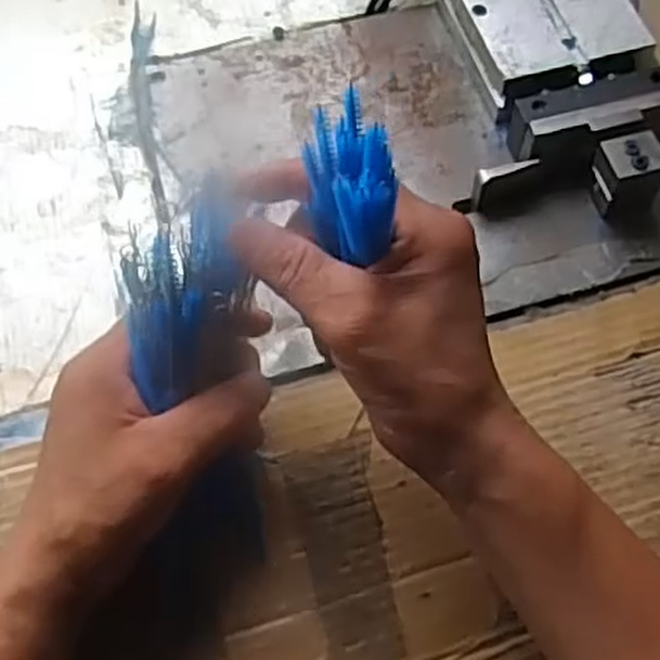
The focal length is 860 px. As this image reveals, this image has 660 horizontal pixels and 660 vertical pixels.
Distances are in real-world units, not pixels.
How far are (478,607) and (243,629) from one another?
0.346 ft

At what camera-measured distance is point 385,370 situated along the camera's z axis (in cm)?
31.4

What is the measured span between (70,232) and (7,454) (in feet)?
0.429

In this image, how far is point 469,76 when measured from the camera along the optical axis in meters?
0.520

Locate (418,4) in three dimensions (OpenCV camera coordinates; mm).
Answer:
(60, -219, 553)

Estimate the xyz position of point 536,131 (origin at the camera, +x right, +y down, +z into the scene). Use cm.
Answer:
(11.3, -10.9, 45.6)

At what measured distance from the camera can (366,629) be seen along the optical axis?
0.396 metres

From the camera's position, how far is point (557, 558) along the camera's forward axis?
32.4 cm

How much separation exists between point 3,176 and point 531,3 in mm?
334

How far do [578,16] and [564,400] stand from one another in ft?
0.746

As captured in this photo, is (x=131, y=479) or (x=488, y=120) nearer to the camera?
(x=131, y=479)

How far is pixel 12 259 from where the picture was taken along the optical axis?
0.488m

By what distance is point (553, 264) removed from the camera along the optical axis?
0.460 m

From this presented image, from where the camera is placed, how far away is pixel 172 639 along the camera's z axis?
1.283 feet

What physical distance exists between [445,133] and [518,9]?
0.086 m

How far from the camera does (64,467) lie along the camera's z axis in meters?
0.349

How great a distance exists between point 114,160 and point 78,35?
110mm

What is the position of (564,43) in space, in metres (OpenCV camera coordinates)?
(0.136, -0.167, 0.479)

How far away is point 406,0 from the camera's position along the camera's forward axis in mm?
551
